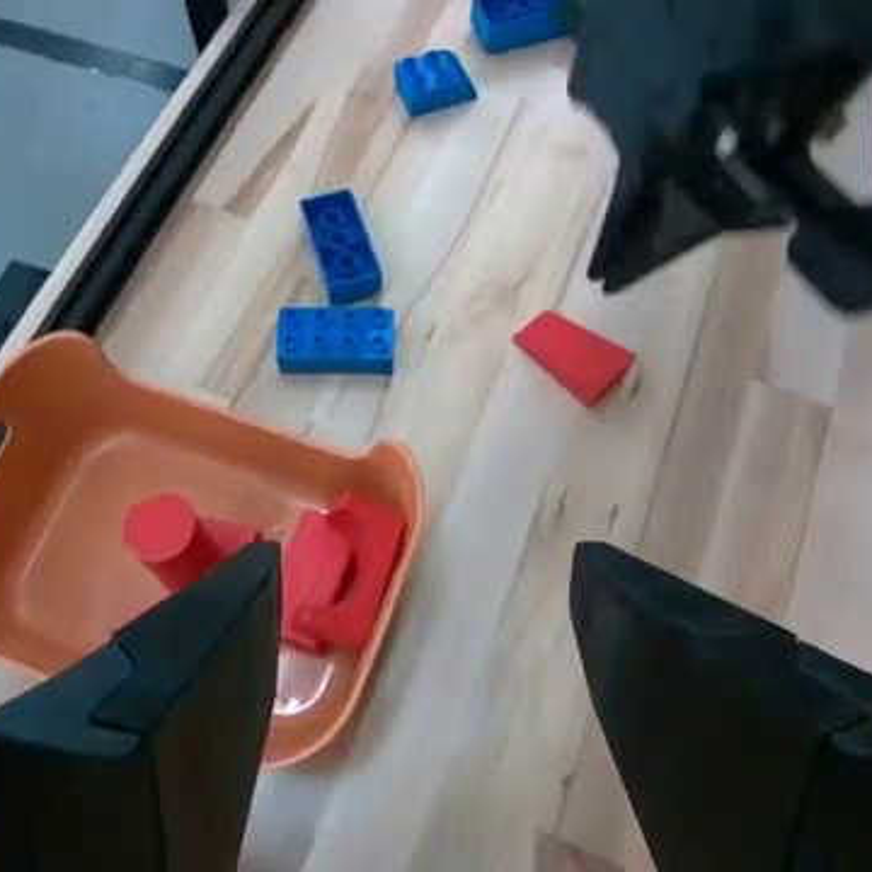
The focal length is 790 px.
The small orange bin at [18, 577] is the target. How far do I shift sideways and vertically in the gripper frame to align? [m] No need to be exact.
Left: 0.18 m / down: 0.14 m.
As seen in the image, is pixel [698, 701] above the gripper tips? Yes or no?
No.
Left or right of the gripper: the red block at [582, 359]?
Right.
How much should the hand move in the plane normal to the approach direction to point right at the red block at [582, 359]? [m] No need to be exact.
Right: 0.11 m / down: 0.05 m.
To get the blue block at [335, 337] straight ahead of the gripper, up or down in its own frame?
Down.
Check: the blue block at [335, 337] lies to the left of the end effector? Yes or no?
Yes.
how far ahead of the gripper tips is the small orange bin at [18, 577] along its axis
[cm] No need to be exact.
Around 25 cm.
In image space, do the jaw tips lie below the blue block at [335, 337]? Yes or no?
Yes.
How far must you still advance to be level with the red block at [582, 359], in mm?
Around 324 mm.
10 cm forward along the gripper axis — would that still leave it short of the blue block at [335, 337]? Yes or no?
Yes.
